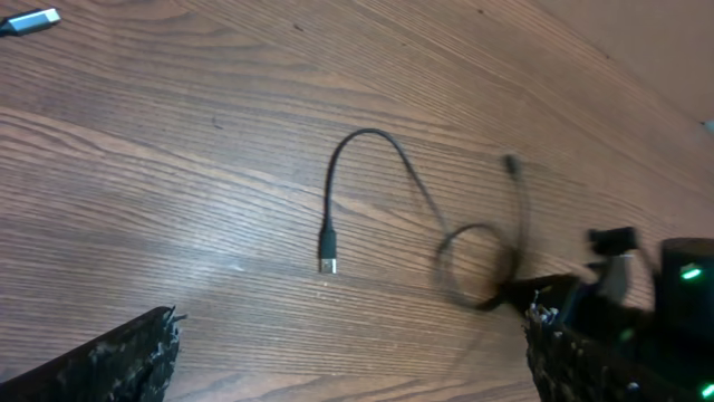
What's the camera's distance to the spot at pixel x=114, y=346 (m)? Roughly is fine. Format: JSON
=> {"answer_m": 0.07}
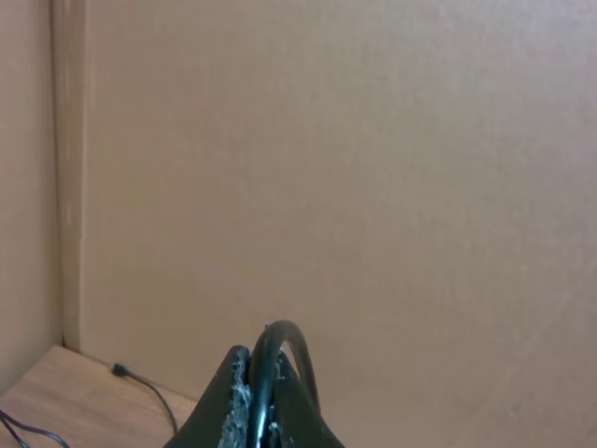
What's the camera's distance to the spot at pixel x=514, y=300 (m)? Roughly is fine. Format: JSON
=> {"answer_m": 0.53}
